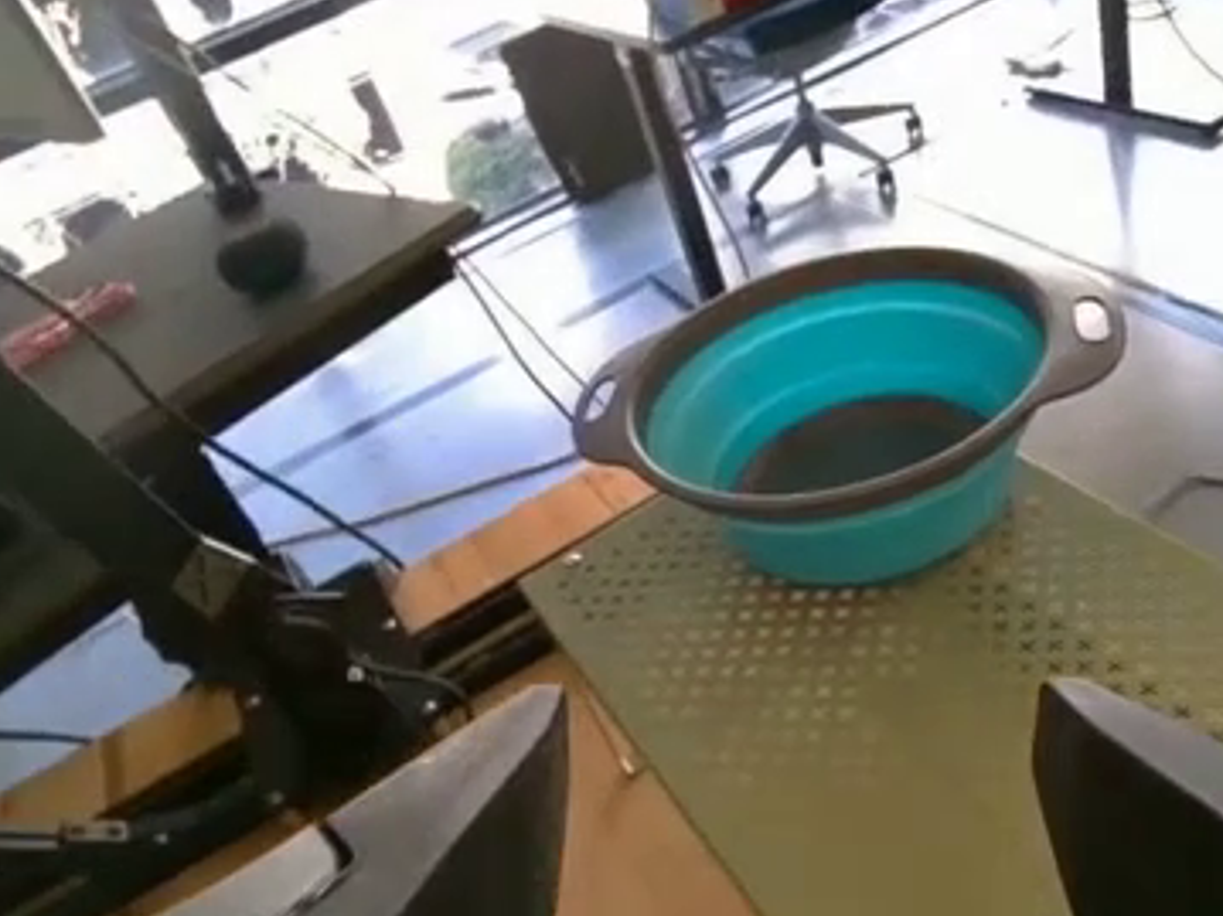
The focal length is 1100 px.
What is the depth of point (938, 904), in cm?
36.6
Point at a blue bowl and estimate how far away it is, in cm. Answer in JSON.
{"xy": [826, 406], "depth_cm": 57.9}
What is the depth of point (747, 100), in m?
3.65
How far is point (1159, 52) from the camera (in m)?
3.43
